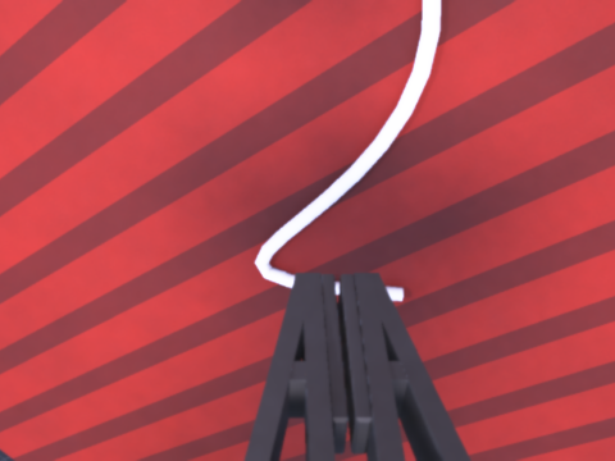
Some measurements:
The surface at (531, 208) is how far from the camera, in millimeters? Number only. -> 257
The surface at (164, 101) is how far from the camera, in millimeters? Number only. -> 250
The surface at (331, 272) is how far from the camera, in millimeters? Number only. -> 290
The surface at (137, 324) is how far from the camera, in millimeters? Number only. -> 326
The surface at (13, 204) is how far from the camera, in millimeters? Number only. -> 290
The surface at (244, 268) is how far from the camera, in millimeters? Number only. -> 295
